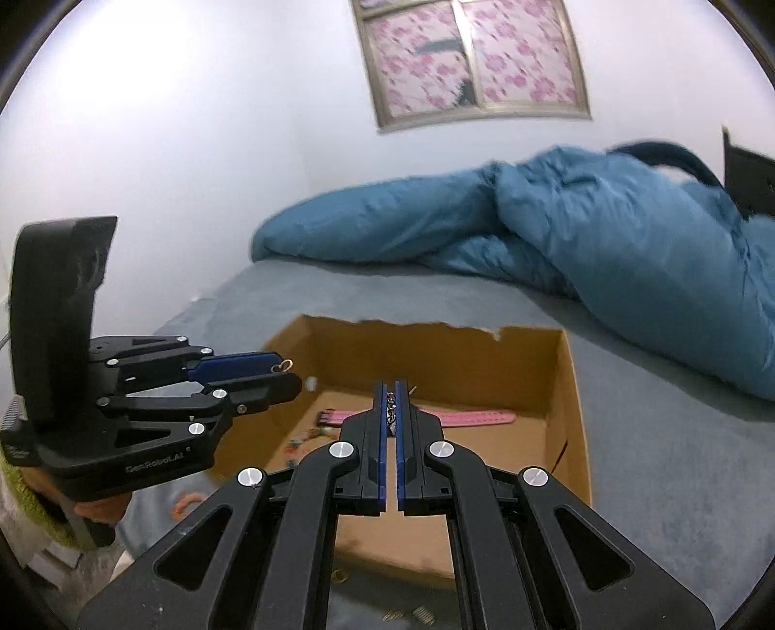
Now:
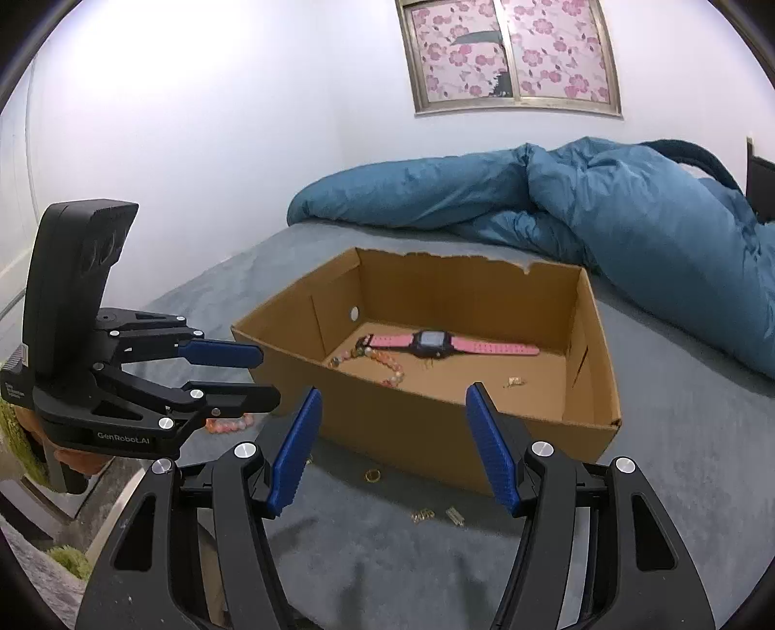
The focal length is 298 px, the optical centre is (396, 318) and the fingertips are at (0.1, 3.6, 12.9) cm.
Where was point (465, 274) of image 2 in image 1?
[427, 342]
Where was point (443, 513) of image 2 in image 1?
[411, 613]
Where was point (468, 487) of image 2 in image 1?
[434, 586]
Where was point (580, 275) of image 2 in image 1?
[560, 339]
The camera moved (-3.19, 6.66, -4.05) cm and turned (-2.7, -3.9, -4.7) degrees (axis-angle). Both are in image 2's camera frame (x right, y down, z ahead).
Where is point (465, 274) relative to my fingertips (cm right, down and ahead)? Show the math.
Match in image 1: (427, 342)
Lens distortion: small
With the camera's turn undone = (427, 342) rotated by (2.7, 3.9, 4.7) degrees = (446, 331)
Shift in y = 331 - 274 = 57 px
Pixels from centre = 331 - 318 = 13 px
Depth = (focal length * move down - pixels from centre * move ahead) / shift = (298 * 6.66 - 13 * (-4.05)) / 57 = (1984.68 - (-52.65)) / 57 = 2037.33 / 57 = 35.7 cm
Right of the camera ~ 8.5 cm
Down from the camera ~ -5.4 cm
Offset = (right, down, depth) - fingertips = (8.5, -5.4, 35.7) - (0.1, 3.6, 12.9) = (8.4, -9.0, 22.8) cm
Is that point where the fingertips would close? no
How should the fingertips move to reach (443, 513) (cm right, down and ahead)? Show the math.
Match in image 1: (411, 613)
Lens distortion: too large to triangulate
Estimated depth ~ 19.0 cm
Right of the camera ~ 3.6 cm
Down from the camera ~ 14.9 cm
Offset = (right, down, depth) - fingertips = (3.6, 14.9, 19.0) - (0.1, 3.6, 12.9) = (3.5, 11.3, 6.1) cm
Is that point where the fingertips would close? no
